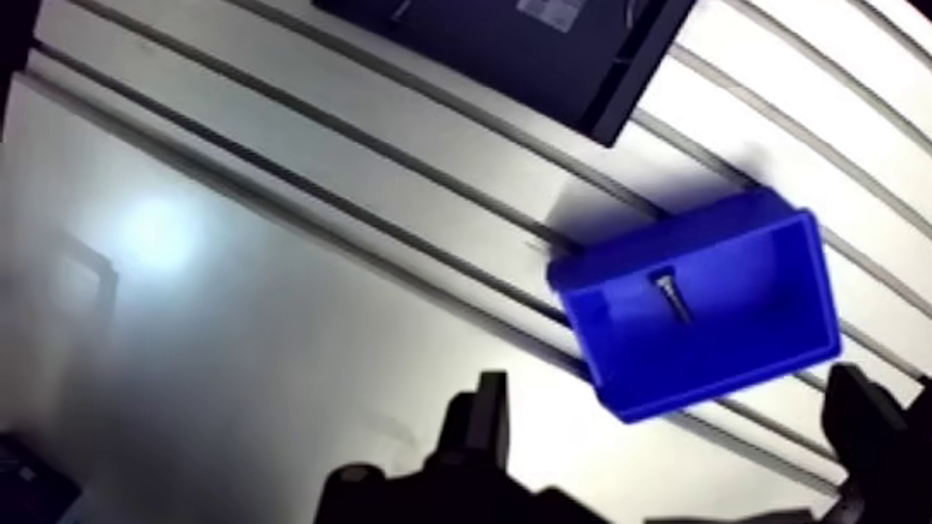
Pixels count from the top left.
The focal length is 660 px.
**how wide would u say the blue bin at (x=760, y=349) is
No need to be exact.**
~12 cm

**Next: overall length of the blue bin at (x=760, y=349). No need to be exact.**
~17 cm

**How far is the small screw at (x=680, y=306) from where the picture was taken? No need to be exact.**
~45 cm

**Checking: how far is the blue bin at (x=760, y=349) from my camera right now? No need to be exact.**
~43 cm

